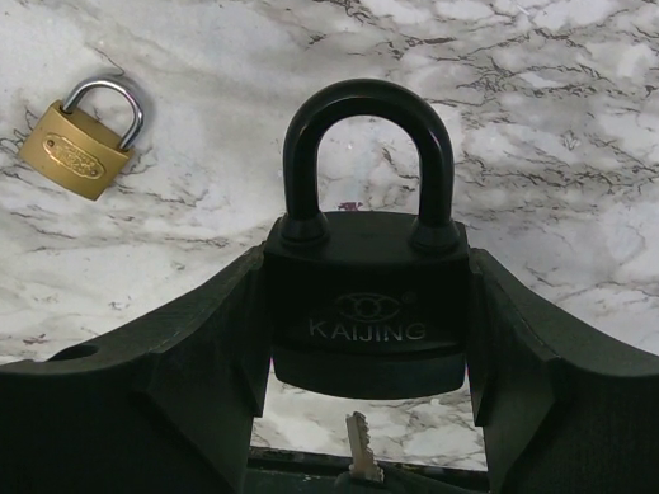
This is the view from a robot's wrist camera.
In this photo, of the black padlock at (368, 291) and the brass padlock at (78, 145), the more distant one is the brass padlock.
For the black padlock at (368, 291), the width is 54 mm.
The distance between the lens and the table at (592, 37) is 220 mm.
